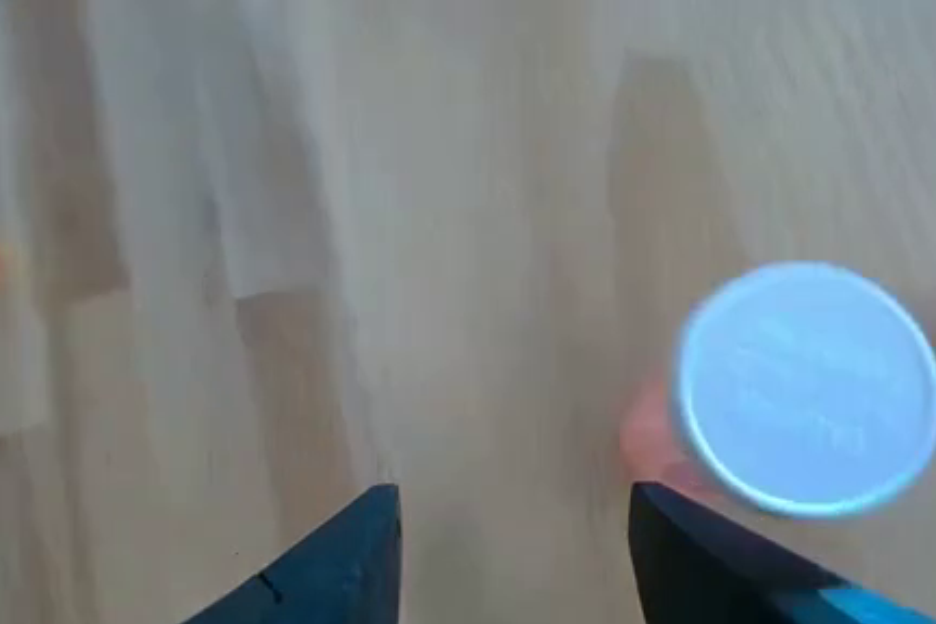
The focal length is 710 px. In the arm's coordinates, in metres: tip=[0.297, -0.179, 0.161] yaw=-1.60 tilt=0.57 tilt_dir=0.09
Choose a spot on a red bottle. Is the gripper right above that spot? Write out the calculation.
Red bottle: pixel (811, 391)
Where the gripper would land: (525, 515)
Error right in the picture ≈ 0.029 m
Error up in the picture ≈ 0.011 m
Picture right, in the arm's axes = (cos(yaw), sin(yaw)) = (cos(-1.60), sin(-1.60)) = (-0.029, -1.000)
Picture up, in the arm's axes = (-sin(yaw), cos(yaw)) = (1.000, -0.029)
Move = error right · picture right + error up · picture up = 0.029 · (-0.029, -1.000) + 0.011 · (1.000, -0.029) = (0.010, -0.029) m
Goal = tip + move = (0.297, -0.179) + (0.010, -0.029) = (0.307, -0.208) m
Length of the move = √(0.010² + (-0.029)²) = 0.031 m
Lined up (within 0.02 m)? 0.031 ≥ 0.02, so no
